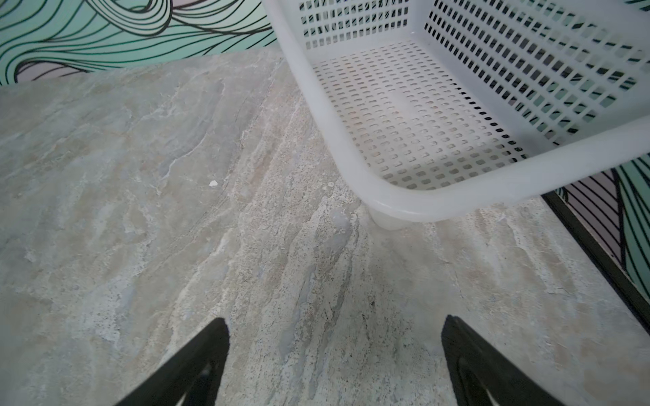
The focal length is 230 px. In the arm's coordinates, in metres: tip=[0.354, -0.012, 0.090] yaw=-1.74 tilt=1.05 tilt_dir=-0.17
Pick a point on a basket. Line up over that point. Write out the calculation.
Basket: at (472, 103)
Going straight down, the gripper lands at: (332, 343)
Gap right in the image ~ 0.174 m
Gap up in the image ~ 0.234 m
Image right, in the arm's axes = (cos(yaw), sin(yaw)) = (cos(-1.74), sin(-1.74)) = (-0.168, -0.986)
Image up, in the arm's axes = (-sin(yaw), cos(yaw)) = (0.986, -0.168)
Move = gap right * image right + gap up * image up = 0.174 * (-0.168, -0.986) + 0.234 * (0.986, -0.168) = (0.201, -0.211) m
Target = tip + move = (0.354, -0.012) + (0.201, -0.211) = (0.555, -0.223) m
Length of the move = sqrt(0.201**2 + (-0.211)**2) = 0.291 m
Lined up already (within 0.02 m)? 0.291 >= 0.02, so no
